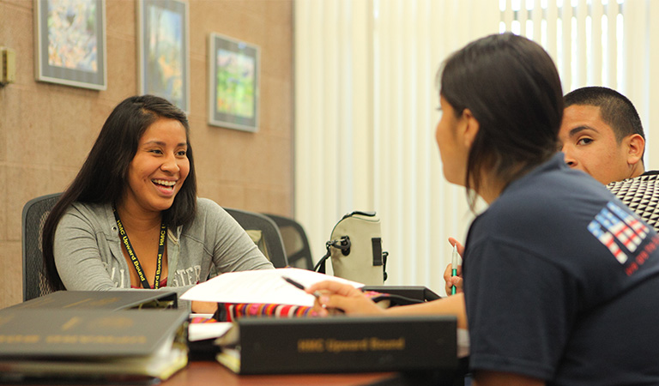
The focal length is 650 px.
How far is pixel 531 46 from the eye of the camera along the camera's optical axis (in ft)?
3.29

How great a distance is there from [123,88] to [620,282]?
9.72 feet

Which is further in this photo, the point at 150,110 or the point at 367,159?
the point at 367,159

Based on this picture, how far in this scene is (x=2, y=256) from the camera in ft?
9.11

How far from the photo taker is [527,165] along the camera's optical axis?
99cm

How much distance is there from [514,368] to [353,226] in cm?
157

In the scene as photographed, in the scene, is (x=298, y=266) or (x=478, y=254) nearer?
(x=478, y=254)

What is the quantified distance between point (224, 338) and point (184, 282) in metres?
1.18

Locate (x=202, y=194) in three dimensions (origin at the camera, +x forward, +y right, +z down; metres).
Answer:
(3.91, -0.76, 0.01)

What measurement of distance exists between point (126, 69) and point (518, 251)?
2.94m

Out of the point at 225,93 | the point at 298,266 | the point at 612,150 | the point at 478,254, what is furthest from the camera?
the point at 225,93

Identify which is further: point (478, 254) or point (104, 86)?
point (104, 86)

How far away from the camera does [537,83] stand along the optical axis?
3.22ft

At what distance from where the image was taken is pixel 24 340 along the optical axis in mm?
858

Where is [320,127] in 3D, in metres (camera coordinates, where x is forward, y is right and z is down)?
(4.68, -0.06, -0.47)

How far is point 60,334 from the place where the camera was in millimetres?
854

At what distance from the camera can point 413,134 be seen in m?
4.46

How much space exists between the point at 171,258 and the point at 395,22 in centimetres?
290

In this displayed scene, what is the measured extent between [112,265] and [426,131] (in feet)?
9.15

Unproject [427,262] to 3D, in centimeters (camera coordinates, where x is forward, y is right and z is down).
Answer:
(443, 67, 48)

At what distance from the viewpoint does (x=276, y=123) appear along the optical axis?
4605mm

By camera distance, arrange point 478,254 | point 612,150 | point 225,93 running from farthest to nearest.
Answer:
point 225,93, point 612,150, point 478,254

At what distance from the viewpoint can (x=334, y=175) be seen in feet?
15.2
